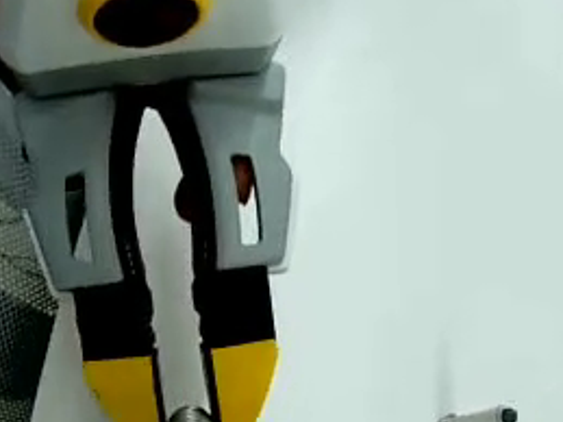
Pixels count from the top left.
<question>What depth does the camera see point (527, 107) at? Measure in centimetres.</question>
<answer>38.5 centimetres</answer>
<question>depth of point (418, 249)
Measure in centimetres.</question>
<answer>28.3 centimetres</answer>
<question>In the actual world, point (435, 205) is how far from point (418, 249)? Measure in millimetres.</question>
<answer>39 millimetres</answer>
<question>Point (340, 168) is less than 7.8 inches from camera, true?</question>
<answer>no</answer>
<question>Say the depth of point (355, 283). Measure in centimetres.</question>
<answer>26.3 centimetres</answer>
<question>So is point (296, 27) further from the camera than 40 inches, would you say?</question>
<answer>no</answer>
